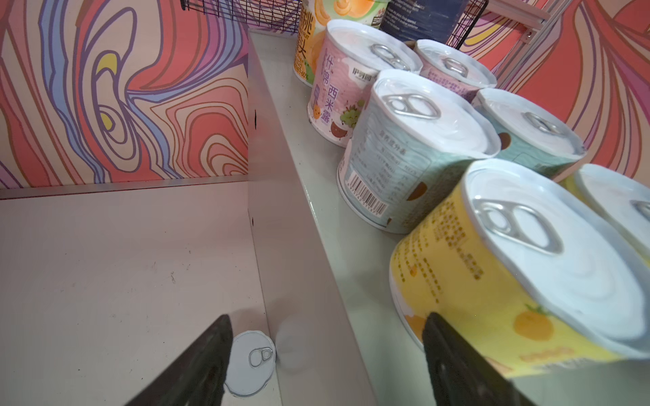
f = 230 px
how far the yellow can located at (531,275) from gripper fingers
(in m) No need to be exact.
0.07

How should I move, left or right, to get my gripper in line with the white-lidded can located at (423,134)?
right

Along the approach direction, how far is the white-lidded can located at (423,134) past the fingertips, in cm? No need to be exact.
4

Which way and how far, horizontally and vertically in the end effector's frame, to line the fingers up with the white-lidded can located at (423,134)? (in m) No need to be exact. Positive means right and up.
(0.04, 0.07)

